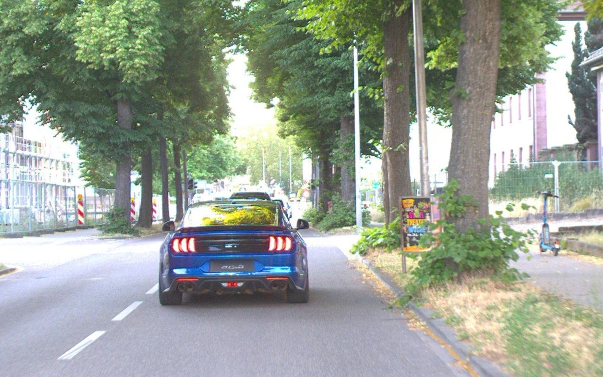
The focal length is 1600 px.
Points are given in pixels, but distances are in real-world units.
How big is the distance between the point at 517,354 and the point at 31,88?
156ft

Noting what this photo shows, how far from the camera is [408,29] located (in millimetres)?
31162

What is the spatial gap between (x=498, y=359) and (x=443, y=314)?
482 cm

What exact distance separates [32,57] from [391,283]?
3360 cm

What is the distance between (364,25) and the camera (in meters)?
30.8

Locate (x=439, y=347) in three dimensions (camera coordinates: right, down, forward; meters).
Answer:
(1.35, 1.55, 15.68)

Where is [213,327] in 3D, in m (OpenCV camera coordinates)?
(-1.01, 1.58, 18.35)

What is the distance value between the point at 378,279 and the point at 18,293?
585 centimetres

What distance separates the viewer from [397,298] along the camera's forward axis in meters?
22.2

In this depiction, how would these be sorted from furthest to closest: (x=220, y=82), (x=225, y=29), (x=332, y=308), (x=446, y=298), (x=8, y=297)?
1. (x=220, y=82)
2. (x=225, y=29)
3. (x=8, y=297)
4. (x=332, y=308)
5. (x=446, y=298)

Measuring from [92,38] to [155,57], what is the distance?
290 cm

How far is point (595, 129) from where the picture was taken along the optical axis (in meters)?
76.2

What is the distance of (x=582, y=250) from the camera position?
32.5 meters

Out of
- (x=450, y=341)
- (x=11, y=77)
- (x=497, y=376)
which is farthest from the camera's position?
(x=11, y=77)

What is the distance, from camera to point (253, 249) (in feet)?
63.5

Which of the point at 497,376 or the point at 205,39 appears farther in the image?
the point at 205,39

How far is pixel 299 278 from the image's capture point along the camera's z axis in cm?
1939

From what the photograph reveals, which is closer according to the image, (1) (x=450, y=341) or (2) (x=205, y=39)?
(1) (x=450, y=341)

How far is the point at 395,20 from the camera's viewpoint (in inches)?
1232

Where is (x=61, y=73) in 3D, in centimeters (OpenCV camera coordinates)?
(-892, -427, 5971)

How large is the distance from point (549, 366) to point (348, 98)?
43757 mm

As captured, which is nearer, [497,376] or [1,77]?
[497,376]

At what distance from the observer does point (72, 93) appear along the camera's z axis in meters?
59.4
